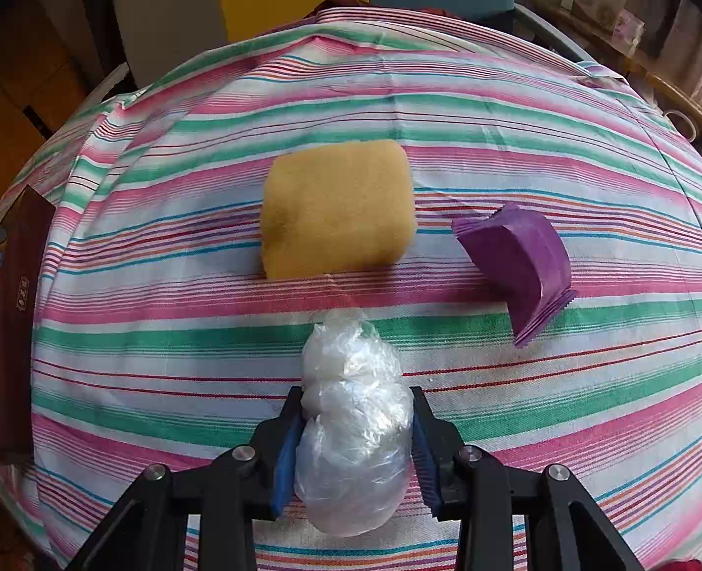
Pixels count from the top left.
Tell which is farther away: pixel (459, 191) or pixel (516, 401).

pixel (459, 191)

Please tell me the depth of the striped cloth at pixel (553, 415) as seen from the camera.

~10.7 centimetres

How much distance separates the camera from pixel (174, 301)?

~14.6 centimetres

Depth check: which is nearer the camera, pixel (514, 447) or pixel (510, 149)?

pixel (514, 447)

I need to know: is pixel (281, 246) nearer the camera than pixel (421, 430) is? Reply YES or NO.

NO

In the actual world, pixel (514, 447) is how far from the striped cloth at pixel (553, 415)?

~2.5 centimetres

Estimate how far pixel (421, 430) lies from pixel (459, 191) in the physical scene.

~13.2 centimetres

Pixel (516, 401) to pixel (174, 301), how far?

~17.8 centimetres

